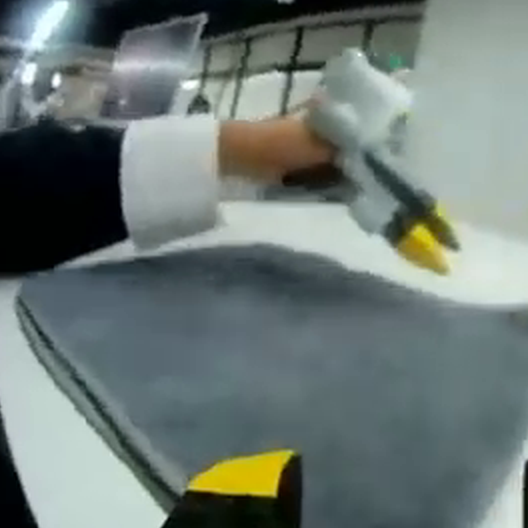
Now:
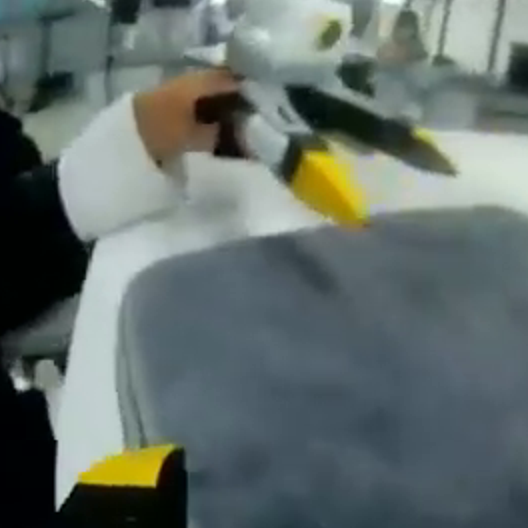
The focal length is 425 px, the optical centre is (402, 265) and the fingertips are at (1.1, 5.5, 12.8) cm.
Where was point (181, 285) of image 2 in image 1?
[61, 291]
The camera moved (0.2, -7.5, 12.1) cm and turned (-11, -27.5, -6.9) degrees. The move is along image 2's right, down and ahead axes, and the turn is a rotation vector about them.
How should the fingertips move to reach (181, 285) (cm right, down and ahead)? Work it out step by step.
Match in image 1: (61, 291)
Lens distortion: too large to triangulate
Depth by eye ≈ 19.0 cm
Right of the camera ≈ -11.0 cm
Down from the camera ≈ 0.9 cm
From the fingertips = (right, down, depth) − fingertips = (-11.0, 0.9, 19.0) − (1.1, 5.5, 12.8) = (-12.1, -4.6, 6.2) cm
Is that point where the fingertips would close? no
